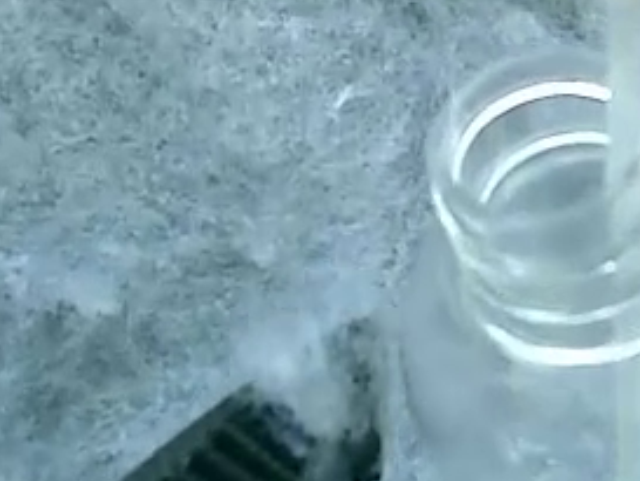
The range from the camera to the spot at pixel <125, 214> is 16.9 cm.
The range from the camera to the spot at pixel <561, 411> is 16.3 cm.
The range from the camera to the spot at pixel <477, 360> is 16.3 cm.
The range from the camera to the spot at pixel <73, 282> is 16.4 cm.
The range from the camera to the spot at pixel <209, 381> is 16.4 cm.
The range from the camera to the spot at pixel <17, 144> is 16.9 cm.
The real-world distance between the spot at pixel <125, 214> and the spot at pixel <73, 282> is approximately 1.3 cm.
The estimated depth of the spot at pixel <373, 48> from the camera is 18.7 cm.
